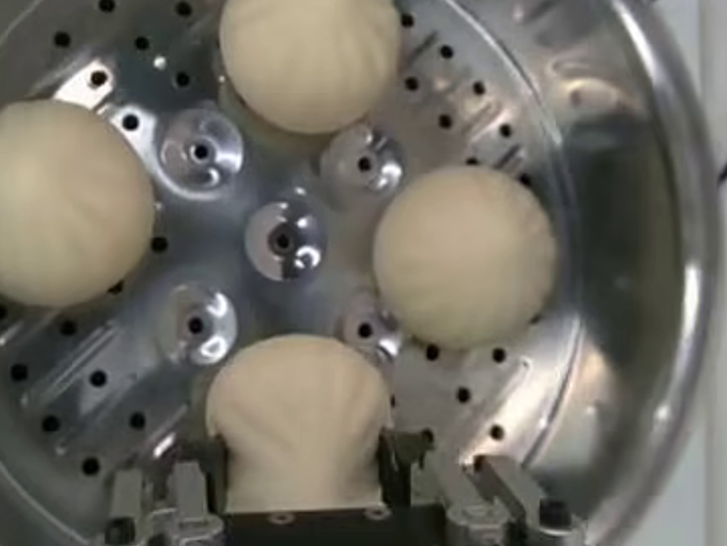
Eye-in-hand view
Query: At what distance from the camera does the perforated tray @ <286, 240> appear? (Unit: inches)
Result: roughly 11.3 inches
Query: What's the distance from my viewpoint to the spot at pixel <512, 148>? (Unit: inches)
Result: roughly 12.2 inches
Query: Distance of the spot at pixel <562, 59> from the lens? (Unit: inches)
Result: roughly 11.6 inches
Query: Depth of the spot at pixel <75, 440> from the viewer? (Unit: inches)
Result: roughly 9.7 inches
